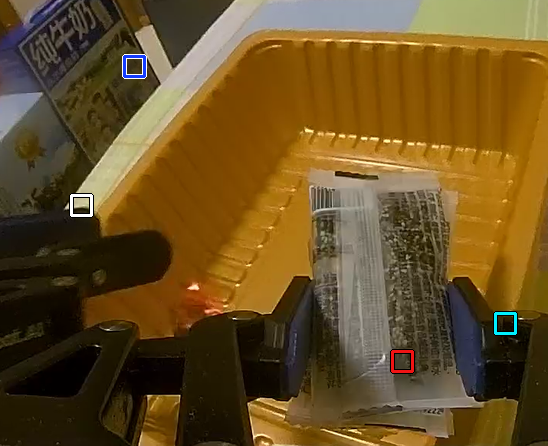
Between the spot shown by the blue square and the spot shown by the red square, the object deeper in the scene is the spot shown by the blue square.
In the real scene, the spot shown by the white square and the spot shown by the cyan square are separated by 38.1 cm, point to point.
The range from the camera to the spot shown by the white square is 42.6 cm.
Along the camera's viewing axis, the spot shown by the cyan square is 9.7 cm out.
